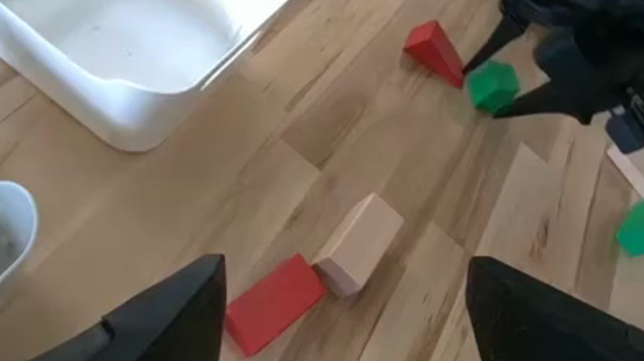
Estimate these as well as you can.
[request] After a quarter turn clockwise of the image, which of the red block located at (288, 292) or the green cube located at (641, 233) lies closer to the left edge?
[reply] the red block
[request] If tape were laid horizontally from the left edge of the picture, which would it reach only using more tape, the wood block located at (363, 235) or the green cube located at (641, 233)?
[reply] the green cube
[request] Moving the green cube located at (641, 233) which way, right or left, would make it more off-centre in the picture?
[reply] right
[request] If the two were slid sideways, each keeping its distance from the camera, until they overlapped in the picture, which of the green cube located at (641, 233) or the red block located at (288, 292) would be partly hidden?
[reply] the green cube
